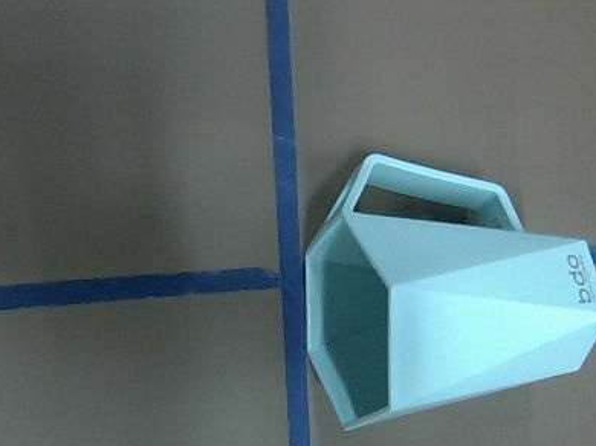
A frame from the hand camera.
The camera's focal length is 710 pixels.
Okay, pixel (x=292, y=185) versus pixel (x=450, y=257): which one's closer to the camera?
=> pixel (x=450, y=257)
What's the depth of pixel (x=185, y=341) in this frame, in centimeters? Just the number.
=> 29.7
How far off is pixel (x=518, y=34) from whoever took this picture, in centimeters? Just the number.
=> 34.4
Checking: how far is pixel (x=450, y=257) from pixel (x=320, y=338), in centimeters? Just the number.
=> 7.7
